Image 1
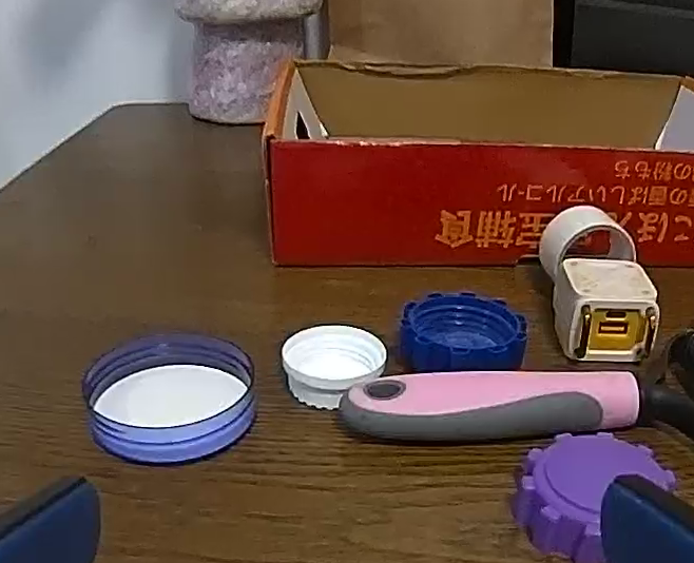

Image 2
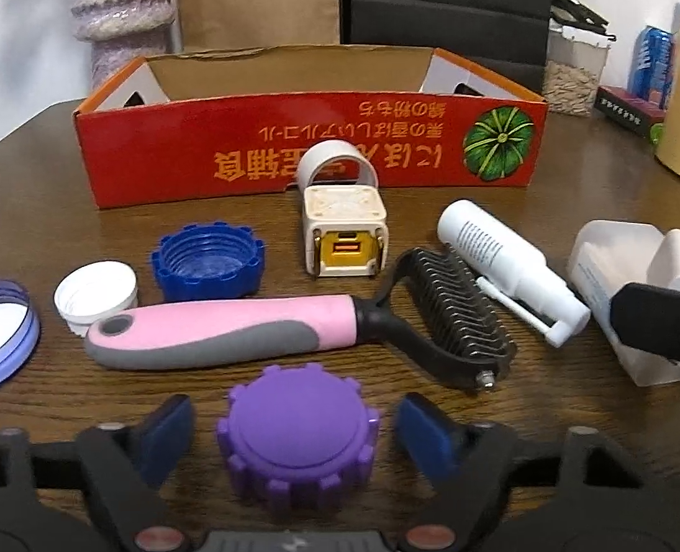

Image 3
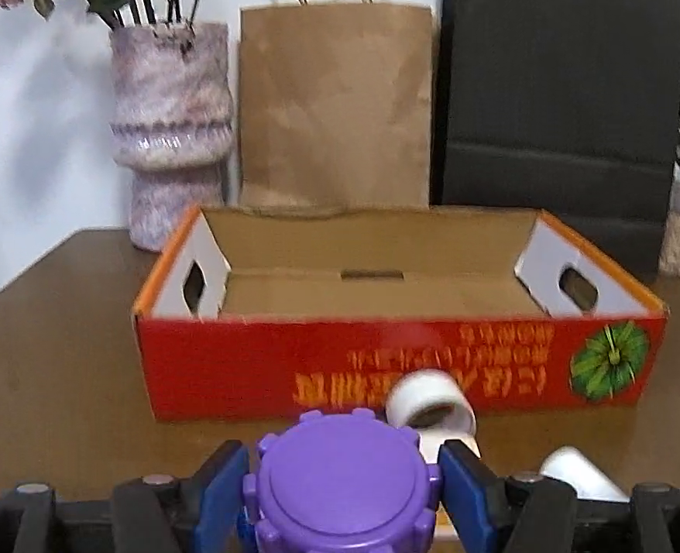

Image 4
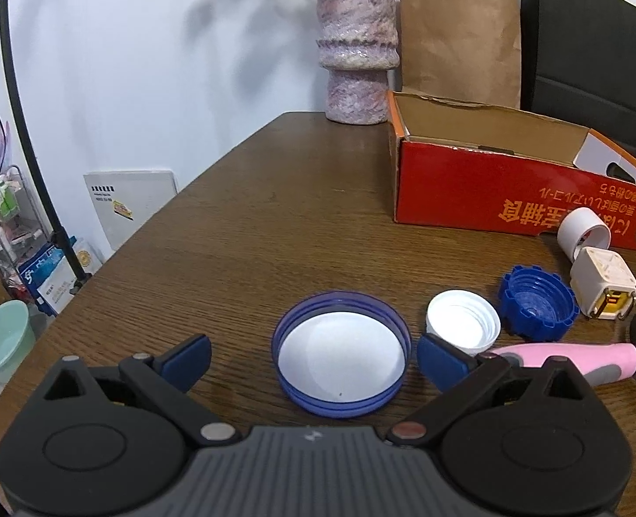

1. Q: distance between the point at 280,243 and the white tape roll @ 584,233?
about 23.8 centimetres
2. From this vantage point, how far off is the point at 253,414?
about 14.1 centimetres
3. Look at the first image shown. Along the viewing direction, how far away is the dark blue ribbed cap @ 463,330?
about 33.7 centimetres
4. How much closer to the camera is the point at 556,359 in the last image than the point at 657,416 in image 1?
20.2 centimetres
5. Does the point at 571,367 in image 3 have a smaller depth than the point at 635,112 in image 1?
yes
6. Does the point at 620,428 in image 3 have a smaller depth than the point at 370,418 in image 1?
no
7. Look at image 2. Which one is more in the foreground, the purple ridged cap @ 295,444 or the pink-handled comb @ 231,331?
the purple ridged cap
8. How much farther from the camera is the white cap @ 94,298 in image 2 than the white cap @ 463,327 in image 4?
3.5 centimetres
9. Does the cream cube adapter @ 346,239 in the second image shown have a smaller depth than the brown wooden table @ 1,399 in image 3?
yes
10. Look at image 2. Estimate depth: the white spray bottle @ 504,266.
about 21.8 centimetres
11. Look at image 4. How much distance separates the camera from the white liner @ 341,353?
about 15.7 centimetres
